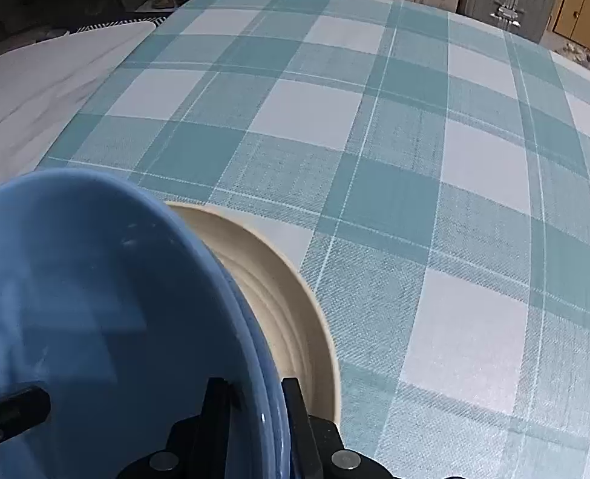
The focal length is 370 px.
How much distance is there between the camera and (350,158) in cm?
26.6

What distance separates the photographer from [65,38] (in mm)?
627

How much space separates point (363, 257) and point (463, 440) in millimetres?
124

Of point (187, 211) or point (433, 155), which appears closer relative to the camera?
point (187, 211)

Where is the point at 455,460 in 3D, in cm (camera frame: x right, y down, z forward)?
(9.3, 11.5, 16.3)

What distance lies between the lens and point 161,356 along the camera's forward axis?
0.14 metres

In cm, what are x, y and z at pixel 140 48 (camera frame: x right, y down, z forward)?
(-17.4, -23.9, 37.7)

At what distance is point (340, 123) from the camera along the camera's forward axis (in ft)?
0.94

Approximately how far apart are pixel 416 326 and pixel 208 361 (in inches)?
4.91

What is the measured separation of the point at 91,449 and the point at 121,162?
0.22m

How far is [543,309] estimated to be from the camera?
0.20 meters

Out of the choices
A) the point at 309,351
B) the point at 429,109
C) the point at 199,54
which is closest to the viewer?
the point at 309,351

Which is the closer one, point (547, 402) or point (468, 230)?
point (547, 402)

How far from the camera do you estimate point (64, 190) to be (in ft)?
0.38

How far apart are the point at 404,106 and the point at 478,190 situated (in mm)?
98

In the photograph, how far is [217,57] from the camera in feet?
1.14

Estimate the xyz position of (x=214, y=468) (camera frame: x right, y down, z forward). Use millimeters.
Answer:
(-16, 48, 67)

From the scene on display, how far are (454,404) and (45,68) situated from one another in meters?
0.83

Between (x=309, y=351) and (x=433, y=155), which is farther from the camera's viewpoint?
(x=433, y=155)

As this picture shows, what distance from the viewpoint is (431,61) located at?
1.108ft

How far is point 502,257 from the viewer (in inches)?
8.81

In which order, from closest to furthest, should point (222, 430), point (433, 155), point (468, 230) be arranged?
point (222, 430) < point (468, 230) < point (433, 155)

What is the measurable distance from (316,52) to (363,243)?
22.4 cm
